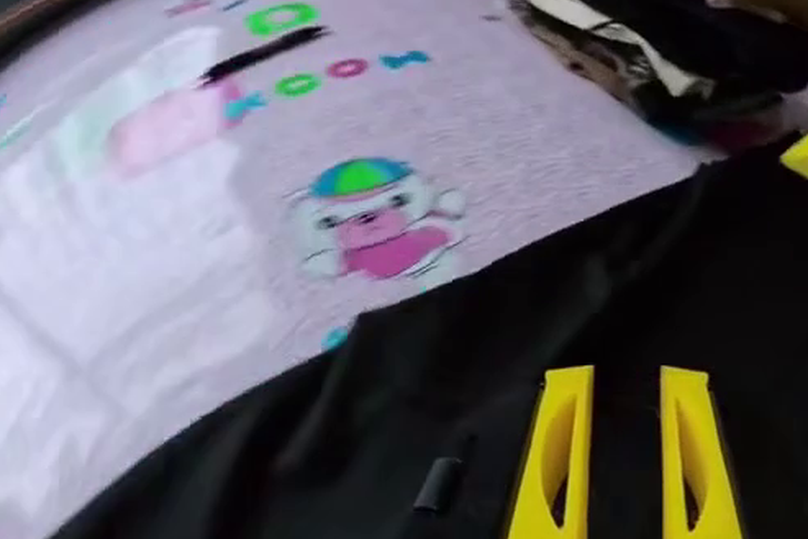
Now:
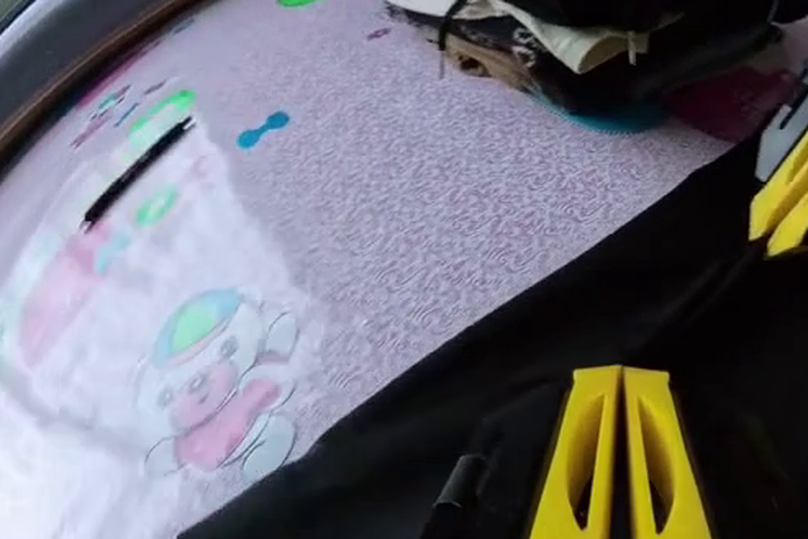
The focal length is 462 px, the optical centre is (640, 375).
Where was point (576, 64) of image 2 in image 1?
[675, 92]
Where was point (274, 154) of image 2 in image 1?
[421, 80]
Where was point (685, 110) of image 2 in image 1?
[719, 139]
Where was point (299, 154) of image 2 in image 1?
[445, 87]
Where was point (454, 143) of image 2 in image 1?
[571, 117]
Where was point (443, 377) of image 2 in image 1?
[585, 251]
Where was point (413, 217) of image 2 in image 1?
[550, 156]
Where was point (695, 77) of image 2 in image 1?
[726, 119]
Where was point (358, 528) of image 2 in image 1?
[526, 326]
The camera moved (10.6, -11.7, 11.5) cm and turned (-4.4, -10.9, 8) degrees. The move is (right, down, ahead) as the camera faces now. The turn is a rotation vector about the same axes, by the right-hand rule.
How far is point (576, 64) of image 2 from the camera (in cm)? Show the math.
In image 1: (675, 92)
Lens distortion: too large to triangulate
Depth by eye: about 24.4 cm
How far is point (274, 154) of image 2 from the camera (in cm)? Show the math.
In image 1: (421, 80)
Lens distortion: too large to triangulate
Depth by eye: about 27.2 cm
